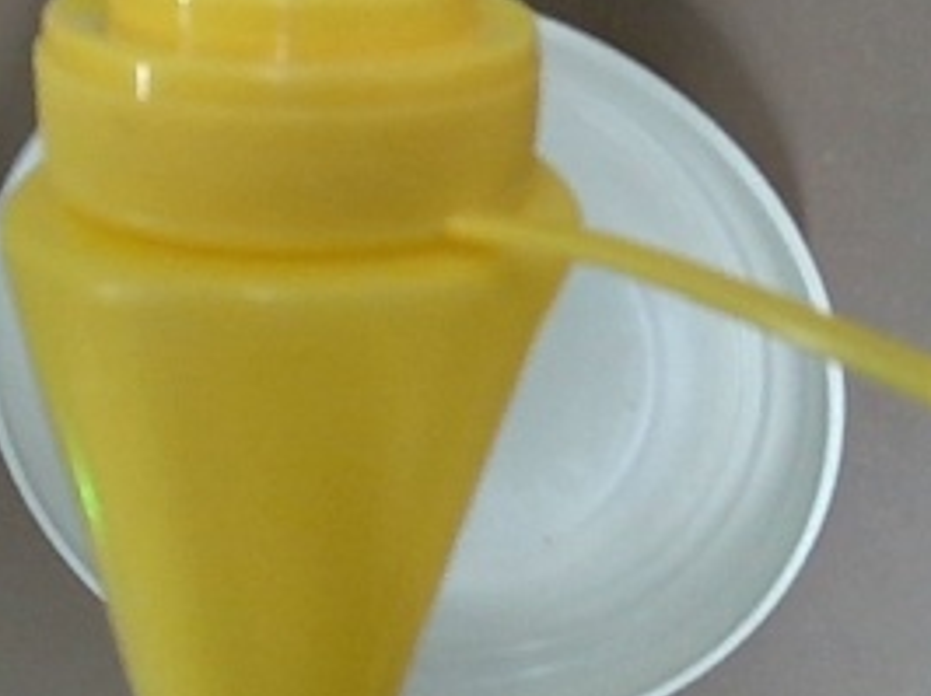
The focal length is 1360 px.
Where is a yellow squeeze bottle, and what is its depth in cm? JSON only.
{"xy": [285, 92], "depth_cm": 9.8}
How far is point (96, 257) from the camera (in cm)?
9.9
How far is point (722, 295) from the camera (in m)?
0.288
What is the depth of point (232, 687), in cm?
10.8
